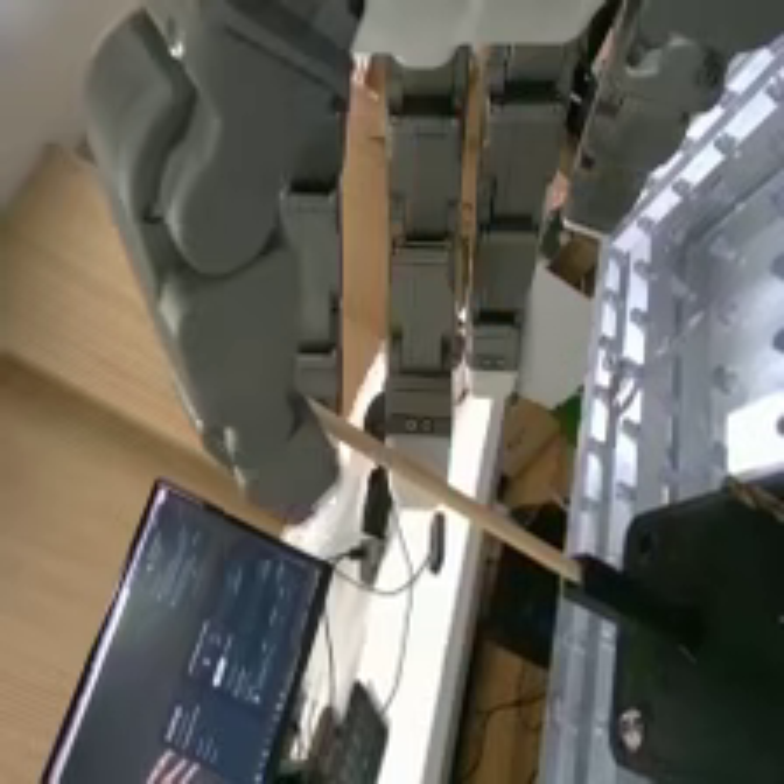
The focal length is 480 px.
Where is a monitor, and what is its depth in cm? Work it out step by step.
Location: (197, 663)
Endpoints: (102, 631), (292, 704)
Apparent span = √((292 − 102)² + (704 − 631)²) = 204 px
Real span ≈ 31.7 cm
Depth = focal length × real span ÷ apparent span = 480 × 31.7 ÷ 204 = 74.6 cm
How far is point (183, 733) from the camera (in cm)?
74.2
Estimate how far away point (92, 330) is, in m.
2.34
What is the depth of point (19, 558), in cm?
220.0
